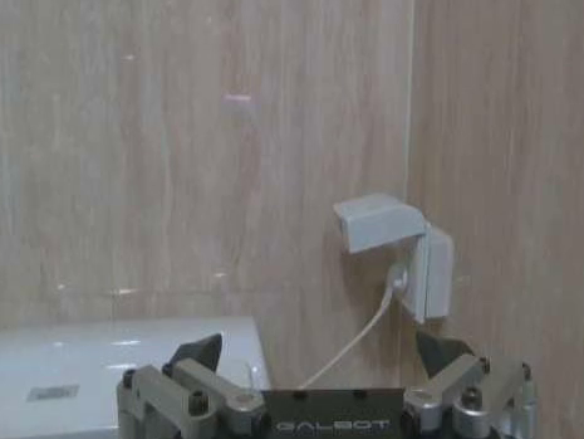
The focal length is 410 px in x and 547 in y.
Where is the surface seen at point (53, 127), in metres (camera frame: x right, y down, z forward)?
(-0.346, -0.100, 0.592)

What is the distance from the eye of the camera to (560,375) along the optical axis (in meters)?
0.388

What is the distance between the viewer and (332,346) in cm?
68.7

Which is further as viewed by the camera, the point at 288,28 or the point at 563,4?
the point at 288,28

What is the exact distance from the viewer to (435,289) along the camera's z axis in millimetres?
564

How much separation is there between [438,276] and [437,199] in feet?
0.314

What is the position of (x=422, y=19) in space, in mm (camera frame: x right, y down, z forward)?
(214, -246, 655)

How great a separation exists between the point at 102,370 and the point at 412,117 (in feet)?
1.776

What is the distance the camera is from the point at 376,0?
0.675 metres

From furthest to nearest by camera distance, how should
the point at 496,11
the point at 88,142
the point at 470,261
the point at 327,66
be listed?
the point at 327,66
the point at 88,142
the point at 470,261
the point at 496,11

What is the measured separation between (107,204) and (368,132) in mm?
421

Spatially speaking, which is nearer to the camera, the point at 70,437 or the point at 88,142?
the point at 70,437

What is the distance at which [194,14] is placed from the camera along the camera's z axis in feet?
2.006

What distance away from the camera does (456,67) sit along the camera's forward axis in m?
0.565

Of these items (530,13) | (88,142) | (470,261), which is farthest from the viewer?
(88,142)

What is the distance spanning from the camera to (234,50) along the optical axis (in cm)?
62.6

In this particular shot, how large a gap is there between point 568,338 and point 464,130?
0.245m

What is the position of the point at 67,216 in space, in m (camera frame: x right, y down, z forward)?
(-0.333, -0.003, 0.604)

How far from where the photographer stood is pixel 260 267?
0.658 metres

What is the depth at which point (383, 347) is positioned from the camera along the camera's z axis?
700 millimetres

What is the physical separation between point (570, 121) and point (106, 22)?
0.598m

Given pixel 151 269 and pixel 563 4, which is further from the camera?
pixel 151 269

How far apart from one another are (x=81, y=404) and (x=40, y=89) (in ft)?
1.238
